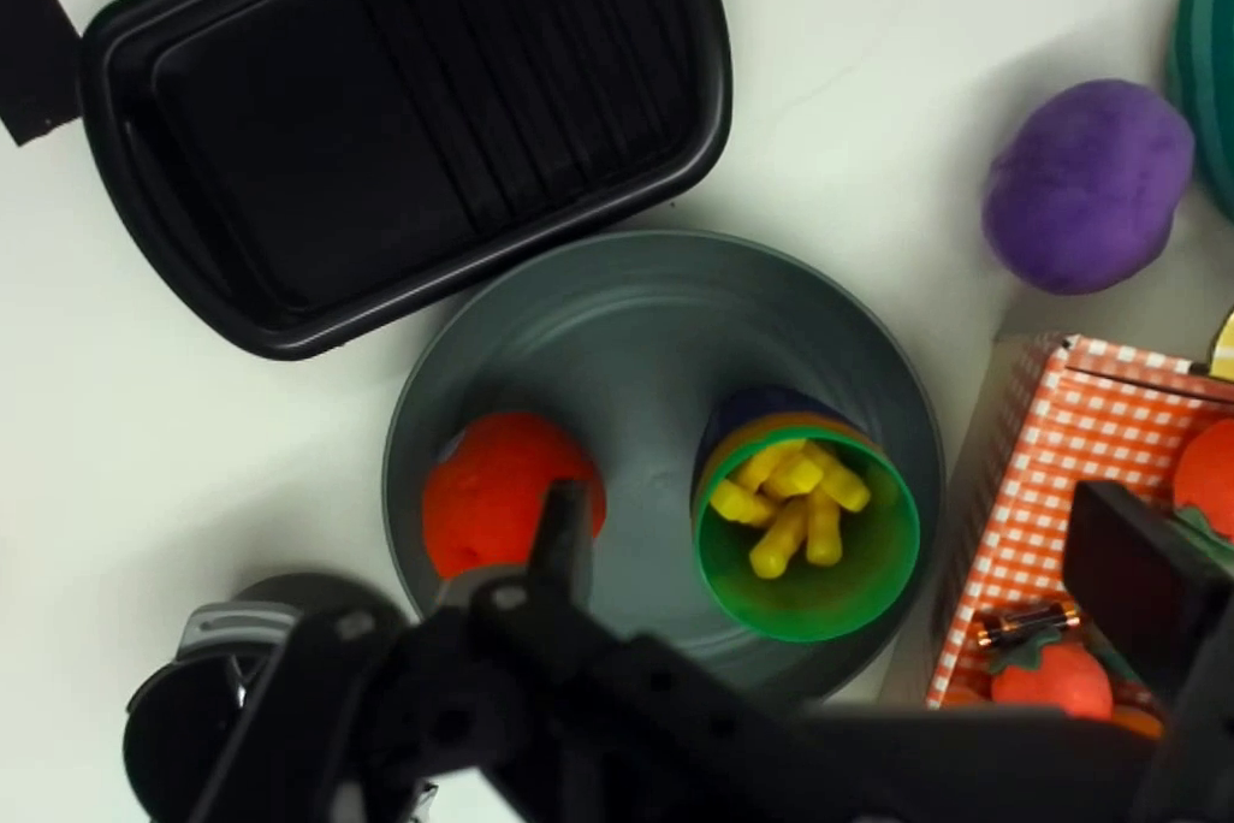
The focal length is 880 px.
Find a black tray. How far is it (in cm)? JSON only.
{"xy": [375, 124], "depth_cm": 37.9}
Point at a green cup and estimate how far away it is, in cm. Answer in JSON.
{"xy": [813, 605], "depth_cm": 33.0}
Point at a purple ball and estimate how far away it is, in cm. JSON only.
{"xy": [1091, 169], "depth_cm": 32.7}
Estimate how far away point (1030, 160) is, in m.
0.342
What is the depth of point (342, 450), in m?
0.426
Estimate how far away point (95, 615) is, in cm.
45.3
